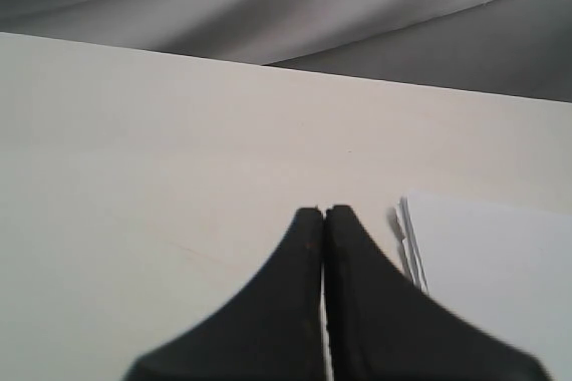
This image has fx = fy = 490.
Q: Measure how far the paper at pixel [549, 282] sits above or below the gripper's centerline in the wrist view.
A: Down: 185mm.
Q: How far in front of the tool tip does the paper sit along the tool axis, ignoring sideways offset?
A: 234mm.
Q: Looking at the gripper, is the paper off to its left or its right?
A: Right.
